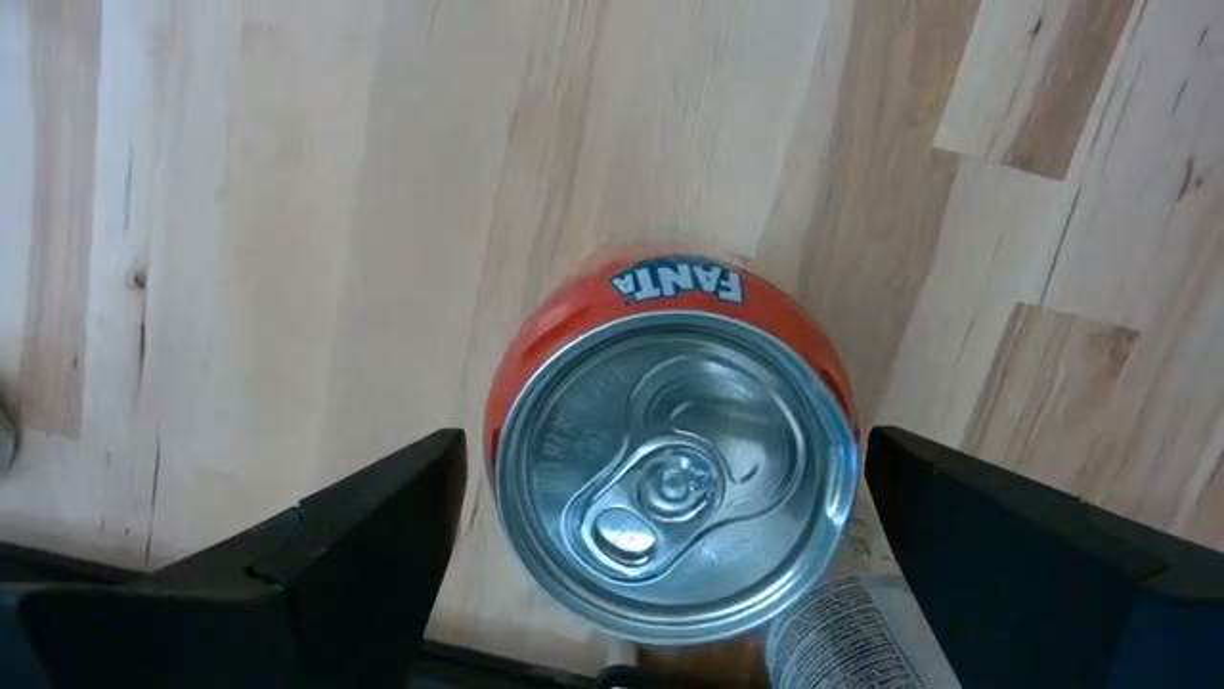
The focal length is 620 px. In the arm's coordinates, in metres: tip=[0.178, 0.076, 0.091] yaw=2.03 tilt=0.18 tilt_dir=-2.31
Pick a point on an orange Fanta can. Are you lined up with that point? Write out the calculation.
Orange Fanta can: at (668, 477)
Where the gripper would land: (673, 458)
Error right in the picture ~ 0.000 m
Error up in the picture ~ 0.004 m
Picture right, in the arm's axes = (cos(yaw), sin(yaw)) = (cos(2.03), sin(2.03)) = (-0.443, 0.896)
Picture up, in the arm's axes = (-sin(yaw), cos(yaw)) = (-0.896, -0.443)
Move = error right * picture right + error up * picture up = 0.000 * (-0.443, 0.896) + 0.004 * (-0.896, -0.443) = (-0.004, -0.002) m
Target = tip + move = (0.178, 0.076) + (-0.004, -0.002) = (0.174, 0.074) m
Distance to move = sqrt((-0.004)**2 + (-0.002)**2) = 0.004 m
Lined up (within 0.02 m)? 0.004 < 0.02, so yes
